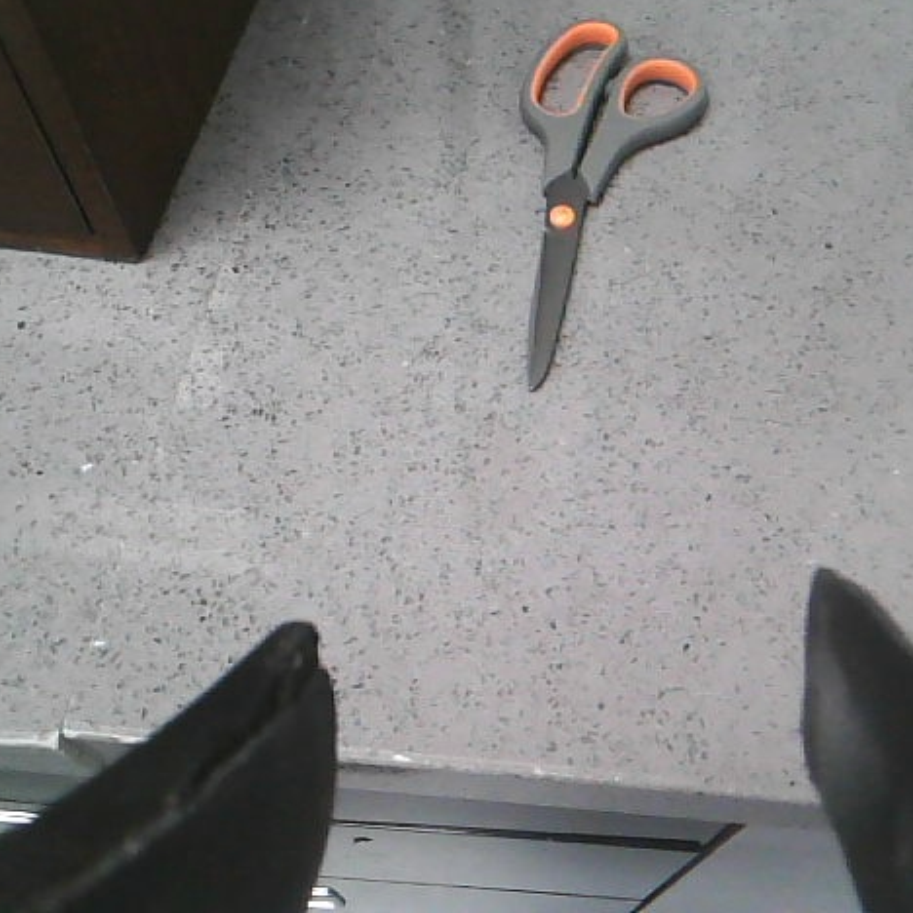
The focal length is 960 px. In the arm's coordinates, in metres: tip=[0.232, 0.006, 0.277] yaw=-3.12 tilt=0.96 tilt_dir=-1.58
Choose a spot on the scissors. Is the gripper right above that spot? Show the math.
Scissors: at (586, 143)
Where the gripper would land: (553, 902)
Error right in the image ≈ 0.014 m
Error up in the image ≈ 0.287 m
Image right, in the arm's axes = (cos(yaw), sin(yaw)) = (cos(-3.12), sin(-3.12)) = (-1.000, -0.022)
Image up, in the arm's axes = (-sin(yaw), cos(yaw)) = (0.022, -1.000)
Move = error right * image right + error up * image up = 0.014 * (-1.000, -0.022) + 0.287 * (0.022, -1.000) = (-0.008, -0.287) m
Goal = tip + move = (0.232, 0.006) + (-0.008, -0.287) = (0.224, -0.281) m
Length of the move = sqrt((-0.008)^2 + (-0.287)^2) = 0.287 m
Lined up (within 0.02 m)? 0.287 >= 0.02, so no
